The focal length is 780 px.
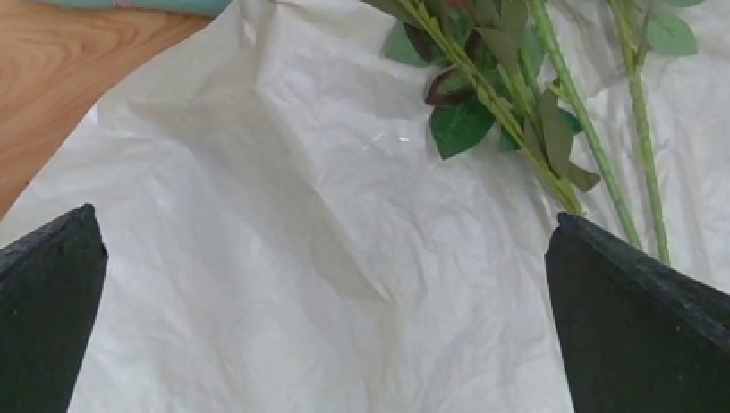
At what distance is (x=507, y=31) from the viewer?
0.357 metres

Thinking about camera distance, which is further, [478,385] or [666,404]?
[478,385]

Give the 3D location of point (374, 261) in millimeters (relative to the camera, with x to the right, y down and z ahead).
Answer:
(4, 25, 367)

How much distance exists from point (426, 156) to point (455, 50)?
0.052 metres

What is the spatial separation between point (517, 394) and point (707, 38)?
0.207 metres

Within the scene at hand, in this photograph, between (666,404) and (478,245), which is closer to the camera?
(666,404)

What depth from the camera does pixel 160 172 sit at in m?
0.311

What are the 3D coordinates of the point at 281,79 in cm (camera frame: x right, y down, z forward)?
(-3.9, -6.0, 35.9)

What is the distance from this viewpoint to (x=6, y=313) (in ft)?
0.339

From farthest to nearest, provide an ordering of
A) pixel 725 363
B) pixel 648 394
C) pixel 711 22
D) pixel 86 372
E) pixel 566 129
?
pixel 711 22 → pixel 566 129 → pixel 86 372 → pixel 648 394 → pixel 725 363

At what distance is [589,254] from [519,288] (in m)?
0.251

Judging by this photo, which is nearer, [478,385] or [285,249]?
[285,249]

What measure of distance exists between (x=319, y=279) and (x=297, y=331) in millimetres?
24

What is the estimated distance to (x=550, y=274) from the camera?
0.152m

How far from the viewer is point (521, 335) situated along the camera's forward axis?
1.228 ft

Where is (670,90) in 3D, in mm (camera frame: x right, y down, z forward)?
(153, -59, 391)

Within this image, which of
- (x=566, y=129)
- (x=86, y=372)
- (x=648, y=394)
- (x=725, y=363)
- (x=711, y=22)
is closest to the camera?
(x=725, y=363)

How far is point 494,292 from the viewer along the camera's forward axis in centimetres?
37.5

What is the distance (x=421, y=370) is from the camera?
36.9cm

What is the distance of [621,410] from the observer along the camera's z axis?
0.117 m

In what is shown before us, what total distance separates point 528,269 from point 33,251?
11.48 inches

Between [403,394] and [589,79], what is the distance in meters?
0.180

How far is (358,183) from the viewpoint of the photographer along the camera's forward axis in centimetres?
36.7
